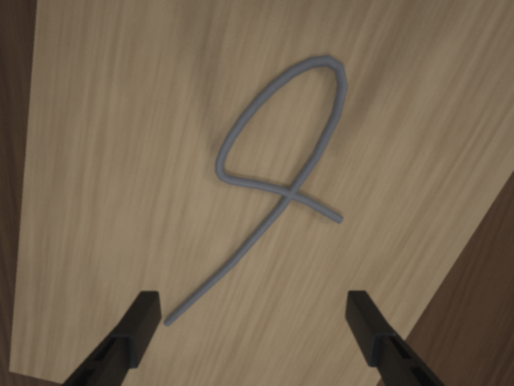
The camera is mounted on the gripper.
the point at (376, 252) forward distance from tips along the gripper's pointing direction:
3.9 inches.
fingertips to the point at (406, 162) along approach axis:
3.8 inches.
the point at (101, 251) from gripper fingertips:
6.4 inches.
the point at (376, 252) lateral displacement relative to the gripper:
3.9 inches to the right.
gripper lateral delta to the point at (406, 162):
4.3 inches to the right.
